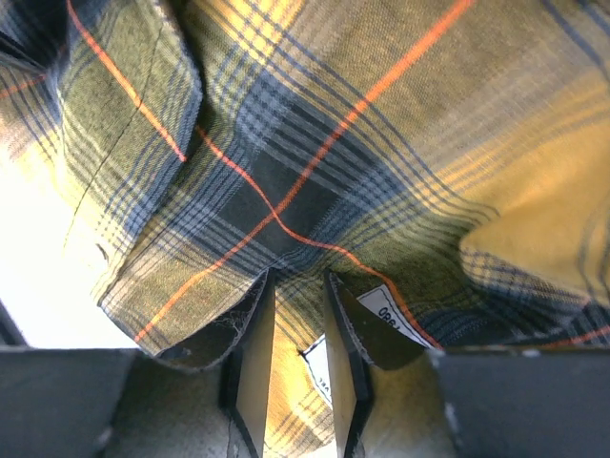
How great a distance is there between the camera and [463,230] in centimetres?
11.1

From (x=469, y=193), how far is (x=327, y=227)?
0.145 ft

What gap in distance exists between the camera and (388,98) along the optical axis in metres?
0.098

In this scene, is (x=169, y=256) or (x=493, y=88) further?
(x=169, y=256)

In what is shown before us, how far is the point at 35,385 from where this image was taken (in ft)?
0.105

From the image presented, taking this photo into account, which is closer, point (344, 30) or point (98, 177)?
point (344, 30)

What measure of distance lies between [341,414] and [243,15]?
109 millimetres

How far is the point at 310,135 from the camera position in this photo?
107mm

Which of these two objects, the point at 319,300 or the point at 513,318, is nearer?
the point at 513,318

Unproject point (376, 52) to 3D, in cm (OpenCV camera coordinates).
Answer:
(1.9, -4.7, 9.7)

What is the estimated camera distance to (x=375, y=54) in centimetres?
9.7

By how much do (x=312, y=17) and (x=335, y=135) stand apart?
0.031m

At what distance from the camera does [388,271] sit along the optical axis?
0.123 metres

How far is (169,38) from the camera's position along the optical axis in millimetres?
117

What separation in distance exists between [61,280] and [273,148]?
0.613 ft

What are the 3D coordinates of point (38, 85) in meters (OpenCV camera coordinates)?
(-0.106, -0.058, 0.148)

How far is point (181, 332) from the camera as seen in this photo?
161mm
